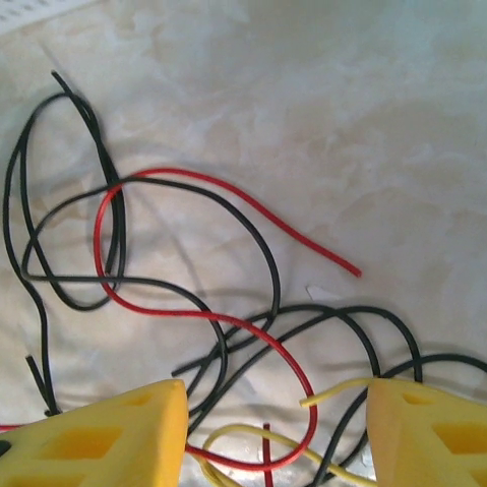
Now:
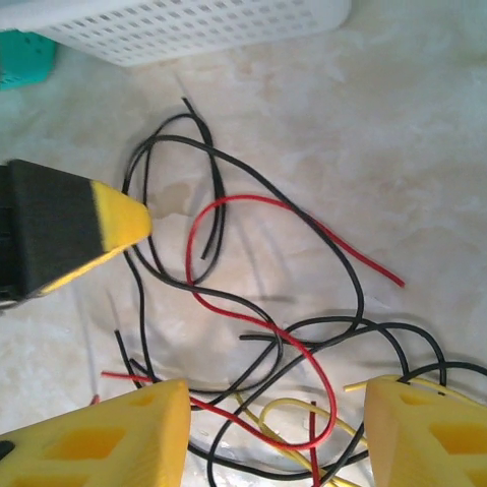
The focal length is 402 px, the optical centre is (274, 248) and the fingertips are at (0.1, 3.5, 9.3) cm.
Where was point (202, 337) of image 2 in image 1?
[124, 364]
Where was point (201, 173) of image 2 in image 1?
[92, 164]
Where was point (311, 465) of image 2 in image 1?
out of view
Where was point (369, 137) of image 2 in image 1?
[288, 87]
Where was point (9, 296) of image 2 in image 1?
out of view
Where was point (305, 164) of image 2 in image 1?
[215, 133]
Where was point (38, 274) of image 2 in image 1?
out of view
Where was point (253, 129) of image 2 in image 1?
[146, 99]
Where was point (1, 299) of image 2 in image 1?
out of view
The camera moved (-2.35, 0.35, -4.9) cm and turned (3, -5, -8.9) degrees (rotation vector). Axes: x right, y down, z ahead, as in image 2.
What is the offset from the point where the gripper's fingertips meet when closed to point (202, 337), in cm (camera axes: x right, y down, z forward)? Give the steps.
Same point in image 1: (124, 364)
Lens distortion: small
With the camera's turn undone = (124, 364) rotated by (-3, 5, 8.9) degrees = (143, 361)
Parallax in x = 143 − 202 = -59 px
Pixels from centre = 143 − 274 = -131 px
Depth = (focal length × move right − pixels from centre × move ahead) / parallax = (402 × (-2.35) − (-131) × (-4.9)) / (-59) = (-944.7 − 641.9) / (-59) = -1586.6 / (-59) = 26.9 cm
Right of the camera = (x − centre x) × depth / focal length = (202 − 274) × 26.9 / 402 = -4.8 cm
Down from the camera = (y − centre y) × depth / focal length = (337 − 248) × 26.9 / 402 = 6.0 cm
From the fingertips = (right, down, depth) − fingertips = (-4.8, 6.0, 26.9) − (0.1, 3.5, 9.3) = (-4.9, 2.5, 17.6) cm
Is that point where the fingertips would close? no
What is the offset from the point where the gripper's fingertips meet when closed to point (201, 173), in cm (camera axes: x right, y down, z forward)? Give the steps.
Same point in image 1: (92, 164)
Lens distortion: small
With the camera's turn undone = (92, 164) rotated by (-3, 5, 8.9) degrees = (147, 165)
Parallax in x = 147 − 201 = -54 px
Pixels from centre = 147 − 274 = -127 px
Depth = (focal length × move right − pixels from centre × move ahead) / parallax = (402 × (-2.35) − (-127) × (-4.9)) / (-54) = (-944.7 − 622.3) / (-54) = -1567 / (-54) = 29.0 cm
Right of the camera = (x − centre x) × depth / focal length = (201 − 274) × 29.0 / 402 = -5.3 cm
Down from the camera = (y − centre y) × depth / focal length = (173 − 248) × 29.0 / 402 = -5.4 cm
From the fingertips = (right, down, depth) − fingertips = (-5.3, -5.4, 29.0) − (0.1, 3.5, 9.3) = (-5.4, -8.9, 19.7) cm
Is that point where the fingertips would close? no
